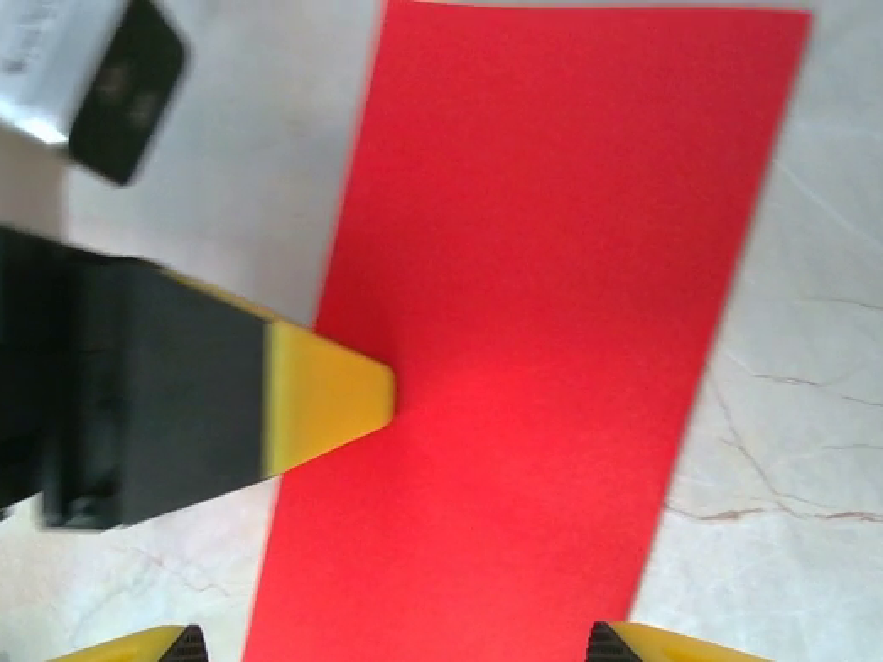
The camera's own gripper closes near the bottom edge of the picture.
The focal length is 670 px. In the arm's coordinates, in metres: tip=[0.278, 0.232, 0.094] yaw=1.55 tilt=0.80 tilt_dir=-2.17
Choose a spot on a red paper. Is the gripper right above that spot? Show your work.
Red paper: pixel (559, 164)
Going straight down, the gripper lands at: (634, 533)
Error right in the picture ≈ -0.019 m
Error up in the picture ≈ 0.091 m
Picture right, in the arm's axes = (cos(yaw), sin(yaw)) = (cos(1.55), sin(1.55)) = (0.021, 1.000)
Picture up, in the arm's axes = (-sin(yaw), cos(yaw)) = (-1.000, 0.021)
Move = error right · picture right + error up · picture up = -0.019 · (0.021, 1.000) + 0.091 · (-1.000, 0.021) = (-0.091, -0.017) m
Target = tip + move = (0.278, 0.232) + (-0.091, -0.017) = (0.187, 0.215) m
Length of the move = √((-0.091)² + (-0.017)²) = 0.093 m
Lined up (within 0.02 m)? 0.093 ≥ 0.02, so no
